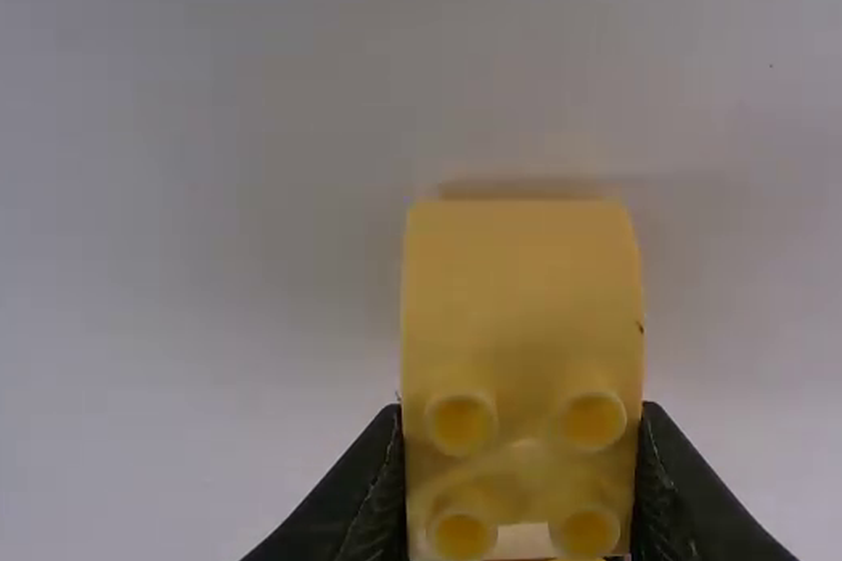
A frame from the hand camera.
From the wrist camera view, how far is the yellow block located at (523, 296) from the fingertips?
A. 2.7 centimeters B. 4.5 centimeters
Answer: A
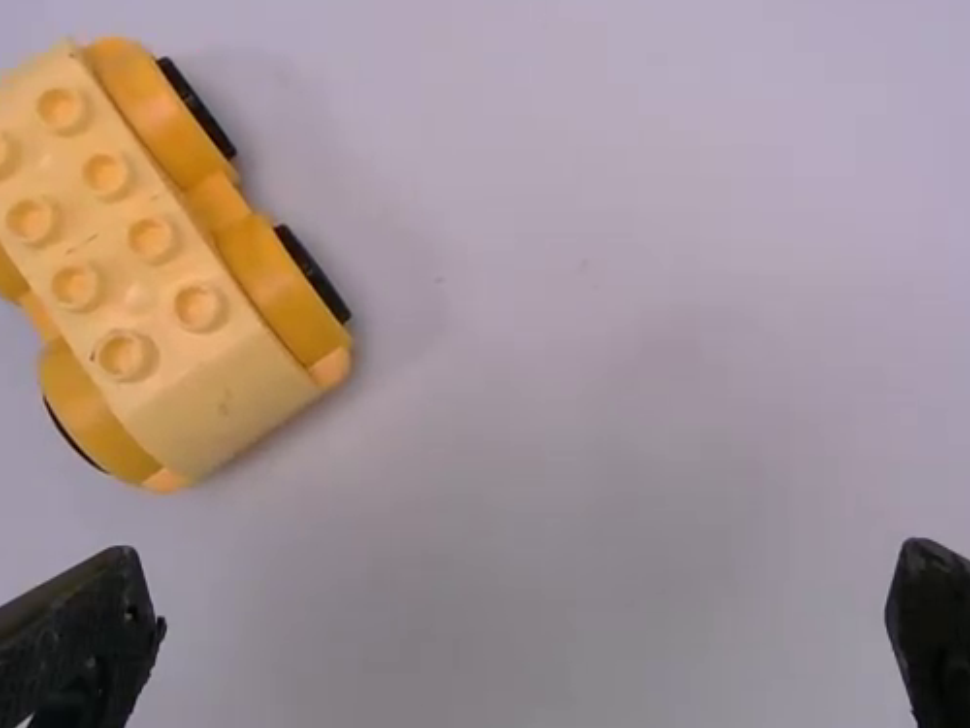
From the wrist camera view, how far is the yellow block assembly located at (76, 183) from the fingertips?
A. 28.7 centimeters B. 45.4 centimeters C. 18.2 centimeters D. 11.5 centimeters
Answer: D
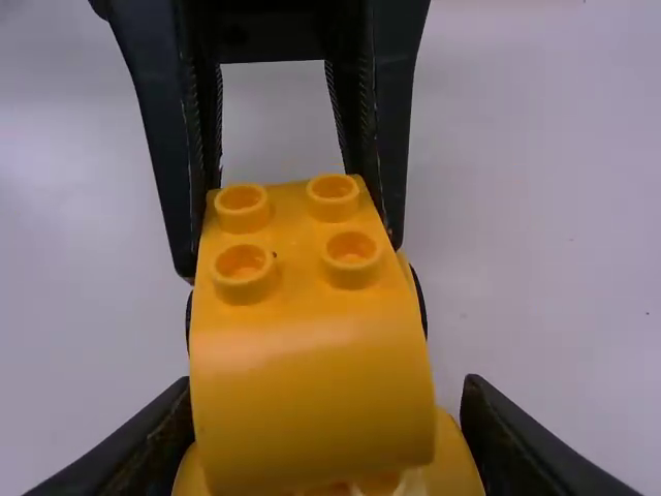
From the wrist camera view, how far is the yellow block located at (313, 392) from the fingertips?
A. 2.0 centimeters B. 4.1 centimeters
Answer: B
